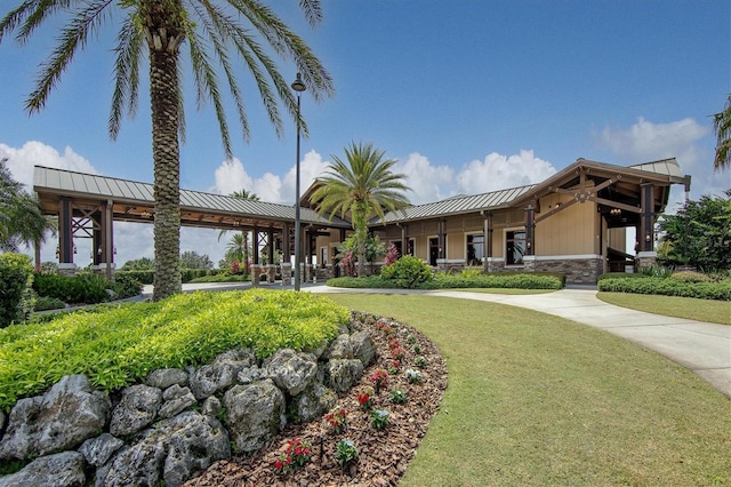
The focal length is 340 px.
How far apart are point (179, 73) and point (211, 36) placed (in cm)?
186

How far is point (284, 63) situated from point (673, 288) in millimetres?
13609

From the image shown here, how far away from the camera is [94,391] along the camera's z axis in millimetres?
2982

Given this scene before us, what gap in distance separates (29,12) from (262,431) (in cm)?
977

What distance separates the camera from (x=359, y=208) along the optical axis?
20.2 metres

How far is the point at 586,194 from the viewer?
15625 mm

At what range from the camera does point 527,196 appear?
17.3 m

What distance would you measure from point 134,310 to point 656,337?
894cm

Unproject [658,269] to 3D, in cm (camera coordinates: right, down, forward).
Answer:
(1149, 101, 1350)

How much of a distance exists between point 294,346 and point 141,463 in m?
1.65

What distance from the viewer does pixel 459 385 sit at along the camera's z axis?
14.1 feet

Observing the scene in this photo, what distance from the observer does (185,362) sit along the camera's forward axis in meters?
3.49

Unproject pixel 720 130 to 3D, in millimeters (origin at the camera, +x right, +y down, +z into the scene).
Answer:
(13982, -4435, 13570)

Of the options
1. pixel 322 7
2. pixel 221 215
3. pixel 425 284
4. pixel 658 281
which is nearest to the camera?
pixel 322 7

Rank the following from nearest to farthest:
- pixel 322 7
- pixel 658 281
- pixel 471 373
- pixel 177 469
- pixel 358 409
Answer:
pixel 177 469 < pixel 358 409 < pixel 471 373 < pixel 322 7 < pixel 658 281

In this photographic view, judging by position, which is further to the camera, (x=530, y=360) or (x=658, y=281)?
(x=658, y=281)

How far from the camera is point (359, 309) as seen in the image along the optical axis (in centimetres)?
940

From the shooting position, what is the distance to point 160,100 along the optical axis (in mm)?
7066

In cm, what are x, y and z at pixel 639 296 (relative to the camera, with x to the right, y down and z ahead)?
(861, 167, 1084)

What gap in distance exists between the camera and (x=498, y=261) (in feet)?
68.4

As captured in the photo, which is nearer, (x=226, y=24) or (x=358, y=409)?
(x=358, y=409)

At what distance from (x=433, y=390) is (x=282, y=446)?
6.31 feet
